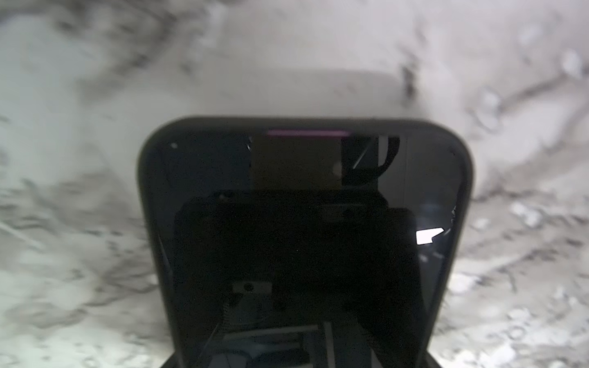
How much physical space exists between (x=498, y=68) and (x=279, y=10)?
0.052m

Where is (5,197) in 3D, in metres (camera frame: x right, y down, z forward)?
(-0.083, 0.004, 0.078)

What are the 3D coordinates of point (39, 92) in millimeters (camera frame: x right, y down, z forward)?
(-63, -21, 69)

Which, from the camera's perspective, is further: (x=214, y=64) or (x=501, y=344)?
(x=501, y=344)

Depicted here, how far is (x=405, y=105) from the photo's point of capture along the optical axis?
0.069 metres

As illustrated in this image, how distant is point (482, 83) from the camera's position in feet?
0.220

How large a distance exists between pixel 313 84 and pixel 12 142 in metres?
0.081

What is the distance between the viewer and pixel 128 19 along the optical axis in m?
0.065

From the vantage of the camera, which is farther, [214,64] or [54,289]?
[54,289]

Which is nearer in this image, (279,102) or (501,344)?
(279,102)

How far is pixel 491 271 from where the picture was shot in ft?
0.269

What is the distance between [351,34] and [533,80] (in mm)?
44

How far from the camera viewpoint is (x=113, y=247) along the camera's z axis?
0.082 m

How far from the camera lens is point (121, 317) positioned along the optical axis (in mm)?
90

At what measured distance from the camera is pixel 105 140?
7.2cm

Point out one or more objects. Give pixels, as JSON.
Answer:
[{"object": "phone", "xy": [297, 228]}]

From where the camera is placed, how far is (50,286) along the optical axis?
8.7 centimetres
